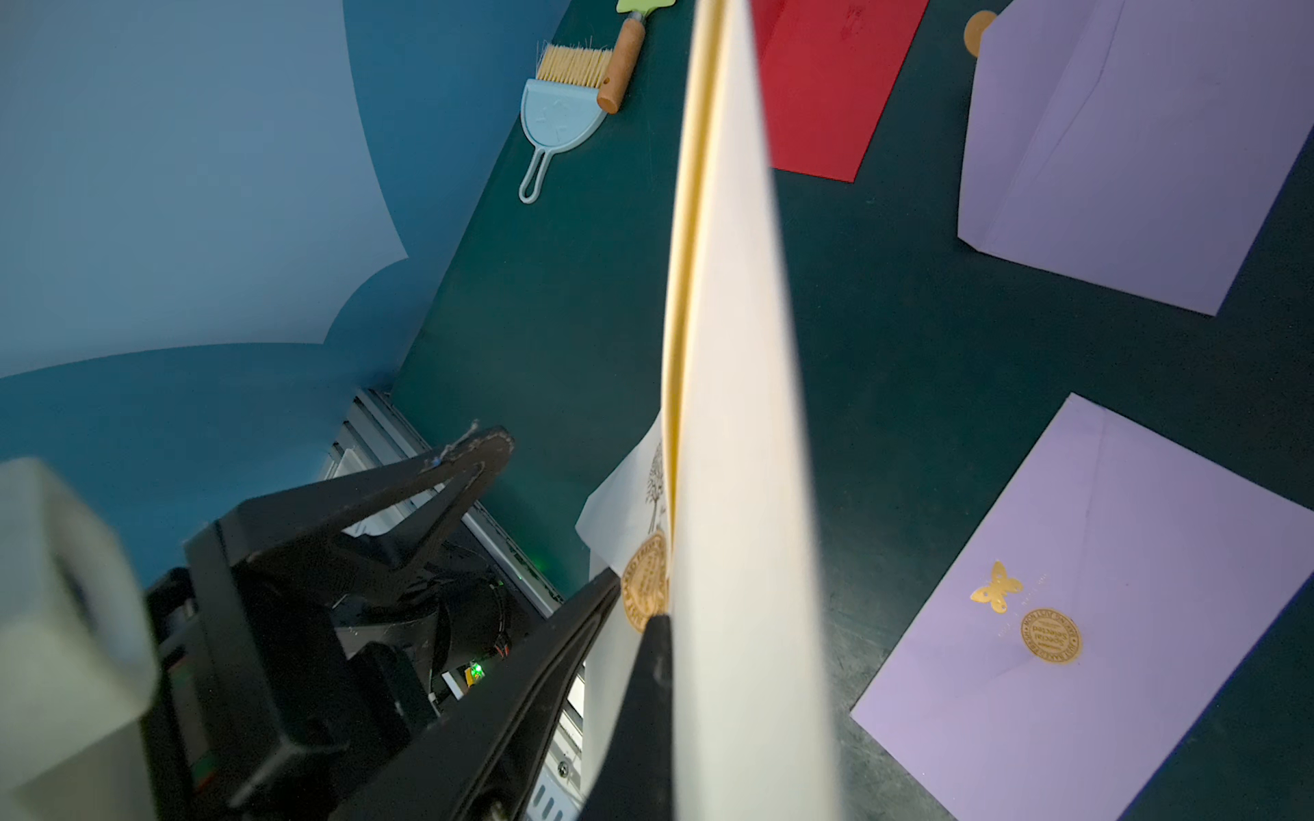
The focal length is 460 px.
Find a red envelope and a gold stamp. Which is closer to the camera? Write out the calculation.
Red envelope: at (832, 46), depth ≈ 35.8 cm
Gold stamp: at (1051, 637), depth ≈ 24.9 cm
Depths: 24.9 < 35.8
Answer: gold stamp
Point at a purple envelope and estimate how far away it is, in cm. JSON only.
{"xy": [1143, 118], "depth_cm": 26.4}
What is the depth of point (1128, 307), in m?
0.26
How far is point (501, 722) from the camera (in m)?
0.08
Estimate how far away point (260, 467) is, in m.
0.52
